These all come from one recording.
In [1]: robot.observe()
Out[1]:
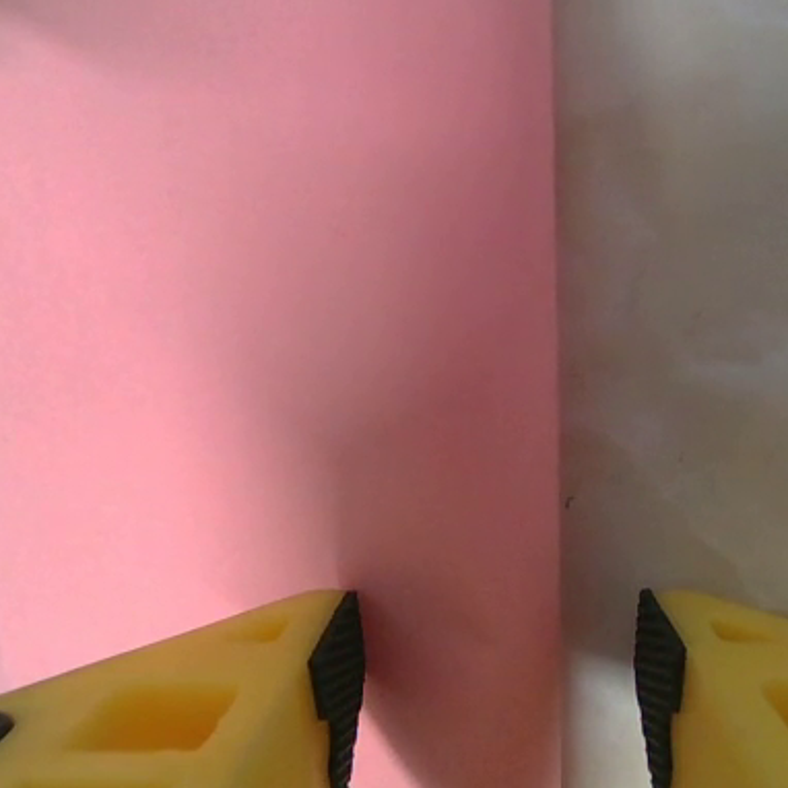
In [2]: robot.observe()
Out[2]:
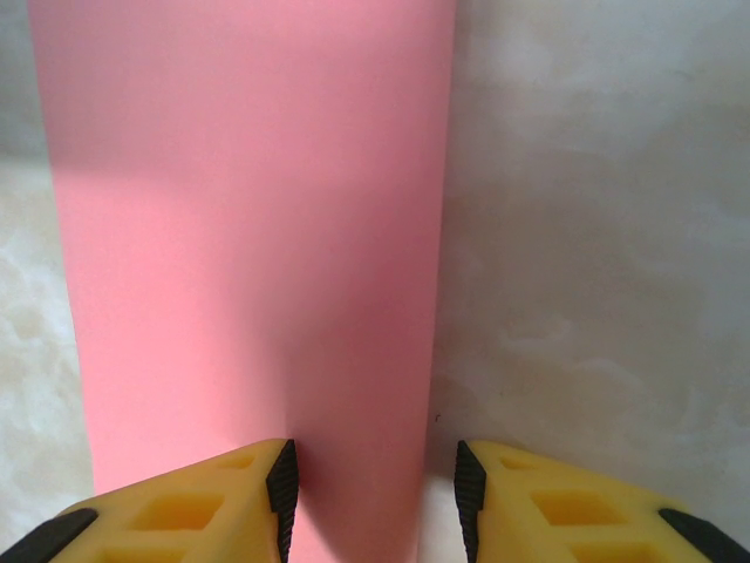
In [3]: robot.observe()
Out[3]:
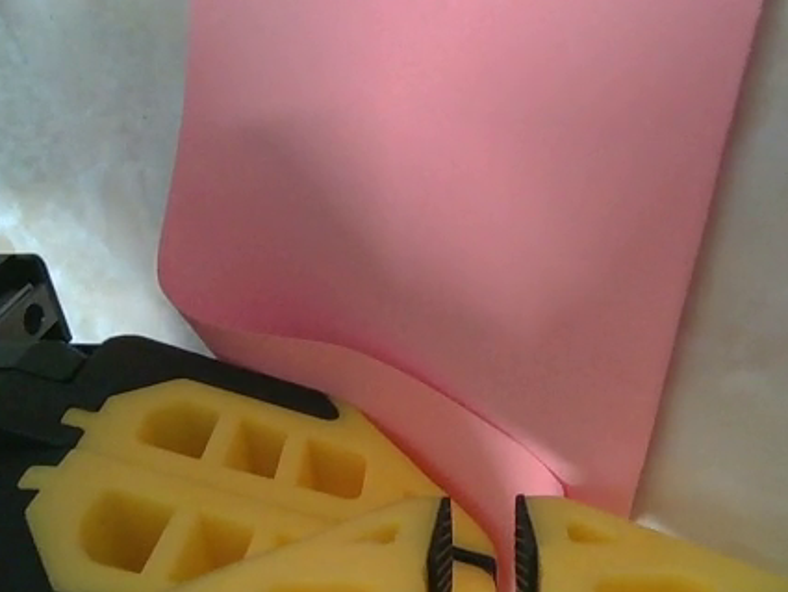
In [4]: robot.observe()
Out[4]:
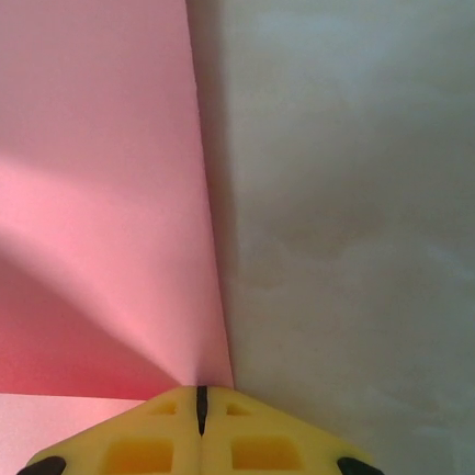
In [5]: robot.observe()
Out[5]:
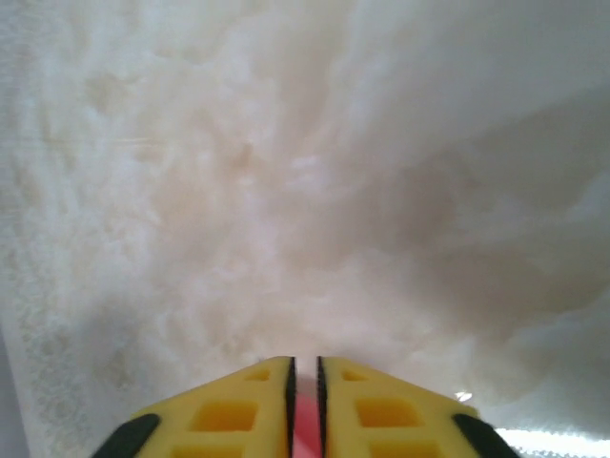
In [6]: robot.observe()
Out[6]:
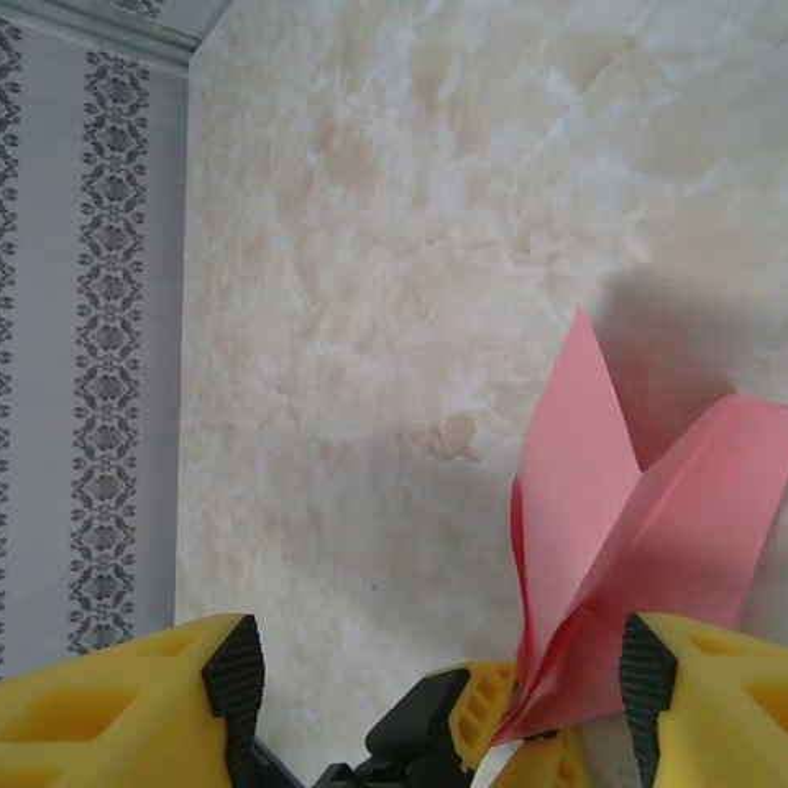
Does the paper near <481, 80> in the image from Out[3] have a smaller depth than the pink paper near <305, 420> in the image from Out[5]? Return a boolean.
True
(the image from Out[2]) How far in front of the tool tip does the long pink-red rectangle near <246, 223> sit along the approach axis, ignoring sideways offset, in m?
0.021 m.
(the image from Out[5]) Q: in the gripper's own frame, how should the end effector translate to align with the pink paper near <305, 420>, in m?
Left: 0.000 m, then down: 0.061 m.
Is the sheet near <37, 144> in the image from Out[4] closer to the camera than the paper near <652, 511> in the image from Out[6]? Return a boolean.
True
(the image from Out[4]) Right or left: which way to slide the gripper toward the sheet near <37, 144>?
Left.
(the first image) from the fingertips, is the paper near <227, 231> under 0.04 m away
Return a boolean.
False
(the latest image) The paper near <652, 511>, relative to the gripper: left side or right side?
Right.
